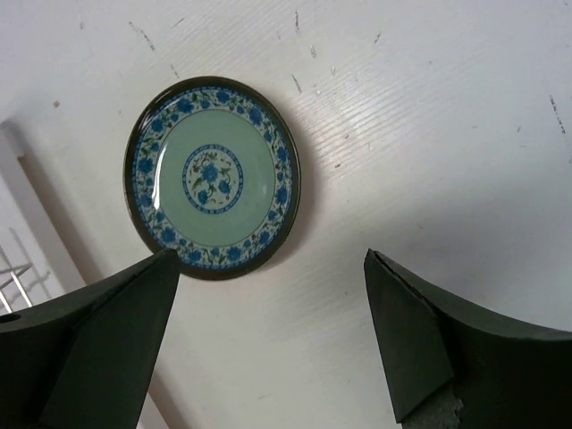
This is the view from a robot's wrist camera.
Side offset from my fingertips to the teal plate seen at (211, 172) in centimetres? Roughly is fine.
left by 5 cm
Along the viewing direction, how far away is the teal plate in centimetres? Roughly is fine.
27 cm
